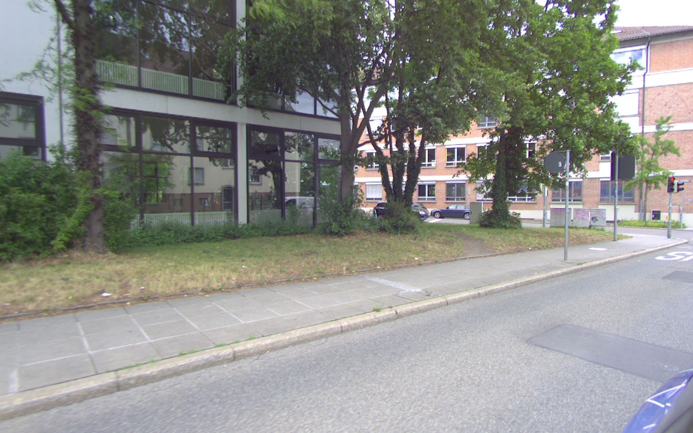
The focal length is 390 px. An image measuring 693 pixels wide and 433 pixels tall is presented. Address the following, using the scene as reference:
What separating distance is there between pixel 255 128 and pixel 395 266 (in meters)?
7.09

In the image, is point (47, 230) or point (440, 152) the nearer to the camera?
point (47, 230)

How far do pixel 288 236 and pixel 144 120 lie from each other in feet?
18.0

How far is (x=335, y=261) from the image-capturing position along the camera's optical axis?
8.02 metres

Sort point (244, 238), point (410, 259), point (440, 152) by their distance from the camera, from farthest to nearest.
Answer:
point (440, 152) → point (244, 238) → point (410, 259)

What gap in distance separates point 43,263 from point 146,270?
183 centimetres

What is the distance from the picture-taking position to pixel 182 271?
6.42 metres

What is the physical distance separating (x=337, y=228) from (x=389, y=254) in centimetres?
282

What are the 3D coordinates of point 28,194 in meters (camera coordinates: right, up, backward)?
(-5.14, 0.35, -6.29)

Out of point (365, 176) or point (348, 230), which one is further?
point (365, 176)

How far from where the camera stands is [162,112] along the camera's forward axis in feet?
36.0

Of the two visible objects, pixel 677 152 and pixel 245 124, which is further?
pixel 677 152

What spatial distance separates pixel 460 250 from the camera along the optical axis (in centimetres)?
1091

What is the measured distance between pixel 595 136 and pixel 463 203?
70.0 ft

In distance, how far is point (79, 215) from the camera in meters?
6.83

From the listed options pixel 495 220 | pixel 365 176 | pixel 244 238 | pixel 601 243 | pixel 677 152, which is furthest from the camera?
pixel 365 176

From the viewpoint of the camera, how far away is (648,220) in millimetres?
30240

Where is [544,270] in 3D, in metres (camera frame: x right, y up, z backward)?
(4.45, -1.16, -8.74)

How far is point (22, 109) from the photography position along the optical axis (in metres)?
10.1

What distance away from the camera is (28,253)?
660 cm

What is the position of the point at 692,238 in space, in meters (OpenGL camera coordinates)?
(17.73, -1.06, -19.88)

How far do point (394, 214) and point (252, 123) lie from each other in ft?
19.0

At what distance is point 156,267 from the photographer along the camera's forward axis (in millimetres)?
6567
